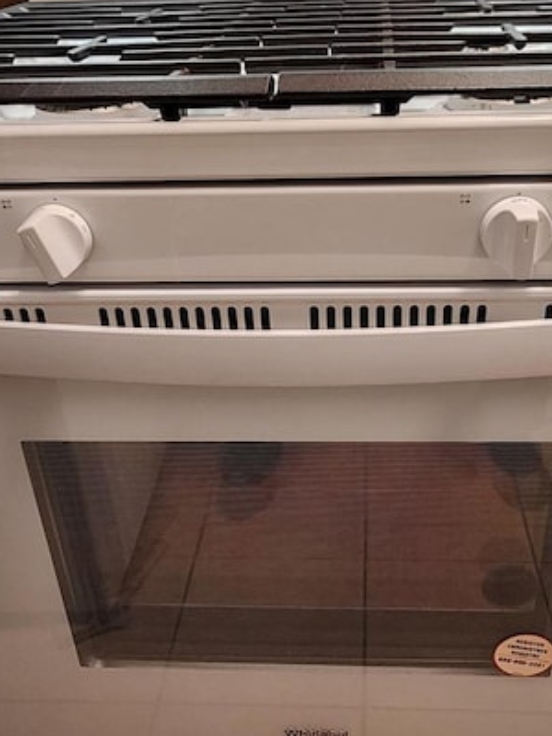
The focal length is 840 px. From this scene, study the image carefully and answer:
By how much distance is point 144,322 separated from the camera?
63cm

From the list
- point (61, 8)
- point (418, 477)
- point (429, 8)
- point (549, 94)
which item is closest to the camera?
point (549, 94)

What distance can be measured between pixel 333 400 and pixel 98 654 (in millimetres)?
379

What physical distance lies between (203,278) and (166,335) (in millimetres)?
52

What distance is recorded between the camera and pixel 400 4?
906 mm

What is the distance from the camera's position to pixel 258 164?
569 millimetres

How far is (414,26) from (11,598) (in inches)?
25.4

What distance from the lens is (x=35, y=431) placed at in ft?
2.26

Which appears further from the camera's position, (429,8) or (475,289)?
(429,8)

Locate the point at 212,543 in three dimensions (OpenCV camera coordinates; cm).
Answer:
(-5, 16, 75)

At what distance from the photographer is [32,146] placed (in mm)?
583

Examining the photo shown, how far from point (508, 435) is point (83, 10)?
0.73 meters

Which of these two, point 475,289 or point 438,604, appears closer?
point 475,289

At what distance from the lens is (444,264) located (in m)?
0.58

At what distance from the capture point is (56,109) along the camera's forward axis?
0.62 m

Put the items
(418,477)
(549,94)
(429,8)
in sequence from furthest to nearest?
(429,8) > (418,477) > (549,94)

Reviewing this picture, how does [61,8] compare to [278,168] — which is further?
[61,8]

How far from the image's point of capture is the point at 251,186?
579mm

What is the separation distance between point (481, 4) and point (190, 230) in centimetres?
49

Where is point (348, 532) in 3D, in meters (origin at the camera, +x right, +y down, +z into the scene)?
(0.06, 0.14, 0.73)

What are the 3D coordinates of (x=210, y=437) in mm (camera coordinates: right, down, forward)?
(-50, 54, 664)

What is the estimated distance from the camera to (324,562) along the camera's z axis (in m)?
0.75

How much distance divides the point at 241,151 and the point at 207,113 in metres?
0.05
